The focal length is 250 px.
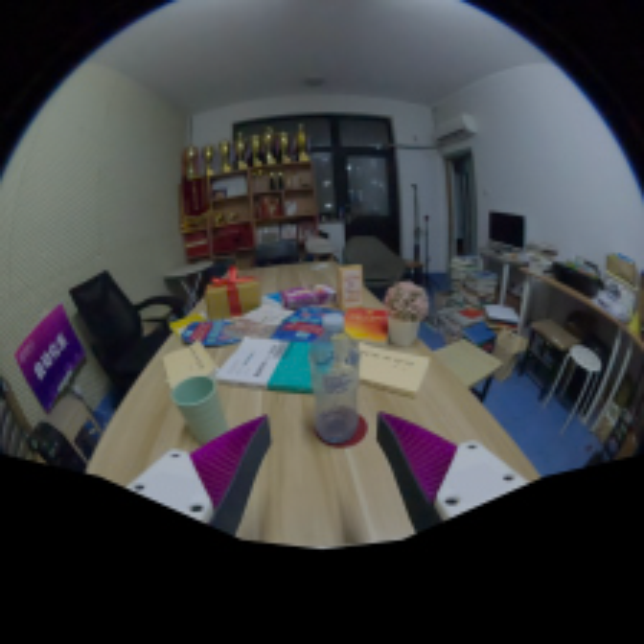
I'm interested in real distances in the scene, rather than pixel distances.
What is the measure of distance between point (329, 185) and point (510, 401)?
3318 millimetres

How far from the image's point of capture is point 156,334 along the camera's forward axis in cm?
147.1

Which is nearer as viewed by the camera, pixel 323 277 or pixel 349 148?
pixel 323 277

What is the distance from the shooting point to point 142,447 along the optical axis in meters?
0.339

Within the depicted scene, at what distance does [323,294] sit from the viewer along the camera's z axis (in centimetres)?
101.4

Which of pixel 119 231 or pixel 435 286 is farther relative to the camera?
pixel 435 286

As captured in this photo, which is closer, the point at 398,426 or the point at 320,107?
the point at 398,426

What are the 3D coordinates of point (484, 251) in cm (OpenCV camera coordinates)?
(178.5, -76.6, 229.1)

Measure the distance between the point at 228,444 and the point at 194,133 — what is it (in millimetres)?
4138

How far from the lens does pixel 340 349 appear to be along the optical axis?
34.5 centimetres

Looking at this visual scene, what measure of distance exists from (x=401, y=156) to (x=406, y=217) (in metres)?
0.983

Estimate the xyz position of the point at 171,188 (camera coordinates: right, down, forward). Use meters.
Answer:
(-1.932, -1.675, 2.400)

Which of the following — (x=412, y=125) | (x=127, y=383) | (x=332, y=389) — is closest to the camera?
(x=332, y=389)

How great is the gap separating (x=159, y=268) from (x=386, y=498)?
2.971 m

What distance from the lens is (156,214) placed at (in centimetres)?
219.0

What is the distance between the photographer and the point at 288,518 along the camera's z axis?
0.835 feet

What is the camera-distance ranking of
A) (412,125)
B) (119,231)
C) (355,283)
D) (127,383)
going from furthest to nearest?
(412,125)
(119,231)
(127,383)
(355,283)

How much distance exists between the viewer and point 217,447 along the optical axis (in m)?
0.103

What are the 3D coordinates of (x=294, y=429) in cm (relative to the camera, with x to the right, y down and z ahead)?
(-5.2, 19.7, 42.2)

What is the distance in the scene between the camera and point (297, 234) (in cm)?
318.8

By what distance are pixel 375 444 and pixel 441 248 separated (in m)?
4.063

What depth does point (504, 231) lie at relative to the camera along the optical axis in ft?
6.804

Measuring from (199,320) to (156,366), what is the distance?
0.299 meters
